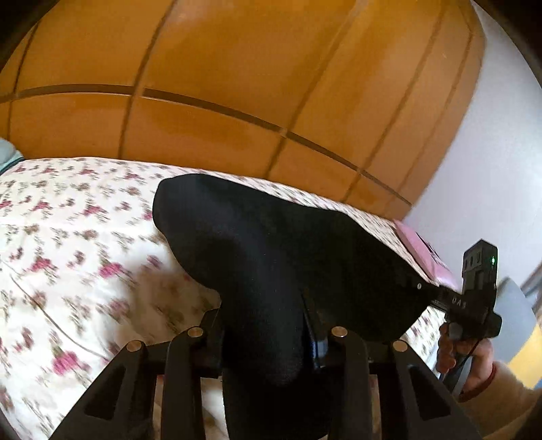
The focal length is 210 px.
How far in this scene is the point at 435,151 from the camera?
0.813 m

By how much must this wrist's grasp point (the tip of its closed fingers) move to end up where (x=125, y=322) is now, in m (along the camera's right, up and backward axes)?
(-0.131, -0.044, -0.020)

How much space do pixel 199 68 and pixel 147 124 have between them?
0.159 metres

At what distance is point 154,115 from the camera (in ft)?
1.098

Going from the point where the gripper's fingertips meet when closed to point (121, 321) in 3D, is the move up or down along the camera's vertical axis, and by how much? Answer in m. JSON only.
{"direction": "down", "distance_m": 0.044}

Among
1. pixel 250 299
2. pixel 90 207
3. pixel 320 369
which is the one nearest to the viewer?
pixel 320 369

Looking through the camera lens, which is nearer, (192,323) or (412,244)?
(192,323)

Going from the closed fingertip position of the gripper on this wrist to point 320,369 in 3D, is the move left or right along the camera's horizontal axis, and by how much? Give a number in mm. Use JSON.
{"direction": "right", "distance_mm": 21}

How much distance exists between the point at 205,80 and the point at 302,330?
465 millimetres

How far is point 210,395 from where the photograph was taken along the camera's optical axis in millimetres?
137

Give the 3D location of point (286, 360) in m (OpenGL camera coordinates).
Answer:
(0.009, -0.056, -0.083)

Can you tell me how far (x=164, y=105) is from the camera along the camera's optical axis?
33.1 cm

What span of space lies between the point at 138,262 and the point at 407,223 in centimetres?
137.9

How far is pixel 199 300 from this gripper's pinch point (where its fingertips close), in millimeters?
117

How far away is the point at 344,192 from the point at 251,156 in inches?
15.87

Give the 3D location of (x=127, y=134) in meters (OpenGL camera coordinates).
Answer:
(-0.295, 0.221, -0.332)

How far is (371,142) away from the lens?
61.9 cm

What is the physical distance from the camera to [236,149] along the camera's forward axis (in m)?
0.472

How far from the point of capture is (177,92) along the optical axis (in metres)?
0.323

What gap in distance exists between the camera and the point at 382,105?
522 millimetres

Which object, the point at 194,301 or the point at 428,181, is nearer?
the point at 194,301

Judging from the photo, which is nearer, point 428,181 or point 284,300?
point 284,300

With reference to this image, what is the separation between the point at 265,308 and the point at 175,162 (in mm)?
440

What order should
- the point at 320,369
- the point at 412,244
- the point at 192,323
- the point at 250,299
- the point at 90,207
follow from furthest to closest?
the point at 412,244 > the point at 90,207 > the point at 192,323 > the point at 250,299 > the point at 320,369

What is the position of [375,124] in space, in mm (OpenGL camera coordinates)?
(375, 390, -571)

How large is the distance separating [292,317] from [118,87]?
48.4cm

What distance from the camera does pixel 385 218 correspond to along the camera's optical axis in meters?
1.003
